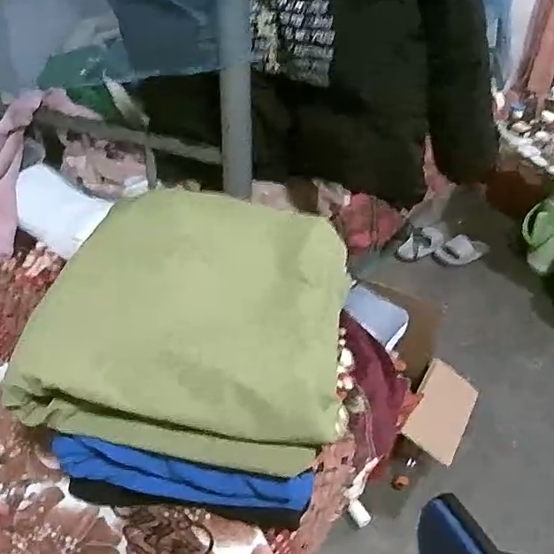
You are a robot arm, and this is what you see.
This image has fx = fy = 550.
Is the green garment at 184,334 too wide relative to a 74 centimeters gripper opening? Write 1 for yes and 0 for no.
0
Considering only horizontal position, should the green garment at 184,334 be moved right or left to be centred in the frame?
Right.
